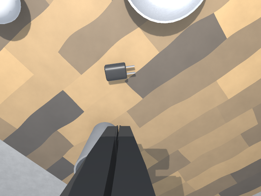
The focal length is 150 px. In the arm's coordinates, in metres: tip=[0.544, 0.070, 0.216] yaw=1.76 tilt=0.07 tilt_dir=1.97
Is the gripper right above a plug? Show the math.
Plug: at (116, 71)
Spot straight below the gripper: (119, 73)
Gap right in the picture: about -0.006 m
Gap up in the picture: about 0.003 m
Picture right, in the arm's axes = (cos(yaw), sin(yaw)) = (cos(1.76), sin(1.76)) = (-0.188, 0.982)
Picture up, in the arm's axes = (-sin(yaw), cos(yaw)) = (-0.982, -0.188)
Move = gap right * picture right + gap up * picture up = -0.006 * (-0.188, 0.982) + 0.003 * (-0.982, -0.188) = (-0.002, -0.006) m
New position = tip + move = (0.544, 0.070) + (-0.002, -0.006) = (0.542, 0.064) m
Distance to move = sqrt((-0.002)^2 + (-0.006)^2) = 0.006 m
Lined up (within 0.02 m)? 0.006 < 0.02, so yes
